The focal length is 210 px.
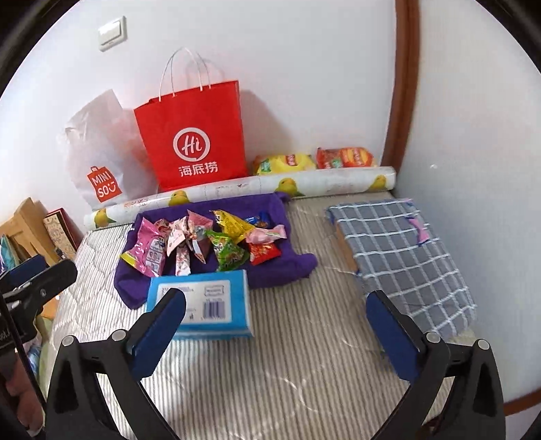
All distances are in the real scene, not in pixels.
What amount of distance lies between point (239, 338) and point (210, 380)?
8.0 centimetres

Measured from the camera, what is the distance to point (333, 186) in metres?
0.482

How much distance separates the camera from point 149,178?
1.559 feet

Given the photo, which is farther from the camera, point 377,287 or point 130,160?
point 130,160

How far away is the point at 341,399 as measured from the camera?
19.6 cm

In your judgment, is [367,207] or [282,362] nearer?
[282,362]

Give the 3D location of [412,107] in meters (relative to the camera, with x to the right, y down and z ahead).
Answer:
(0.417, -0.343, 0.461)

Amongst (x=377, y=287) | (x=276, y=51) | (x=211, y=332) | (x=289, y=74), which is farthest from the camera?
(x=289, y=74)

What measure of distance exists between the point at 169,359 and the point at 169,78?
1.956 feet

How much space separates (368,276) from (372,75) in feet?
1.792

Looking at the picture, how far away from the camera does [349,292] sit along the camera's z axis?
322 millimetres

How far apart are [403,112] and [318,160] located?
1.055 feet

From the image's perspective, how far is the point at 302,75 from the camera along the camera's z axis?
0.451 m

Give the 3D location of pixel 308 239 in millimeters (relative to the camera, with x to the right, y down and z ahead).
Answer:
(75, 38, 416)

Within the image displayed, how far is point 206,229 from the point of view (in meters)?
0.371

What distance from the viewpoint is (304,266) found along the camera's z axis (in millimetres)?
321

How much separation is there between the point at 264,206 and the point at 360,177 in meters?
0.247

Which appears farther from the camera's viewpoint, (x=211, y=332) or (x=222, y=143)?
(x=222, y=143)

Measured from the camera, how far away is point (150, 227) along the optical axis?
374 millimetres

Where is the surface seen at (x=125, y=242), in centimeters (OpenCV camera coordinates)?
(-35.6, 5.0, 42.7)

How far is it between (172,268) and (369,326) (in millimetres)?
360

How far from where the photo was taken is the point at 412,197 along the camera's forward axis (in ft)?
1.857

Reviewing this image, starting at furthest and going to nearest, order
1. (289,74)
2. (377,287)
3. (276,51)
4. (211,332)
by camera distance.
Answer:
(289,74), (276,51), (377,287), (211,332)
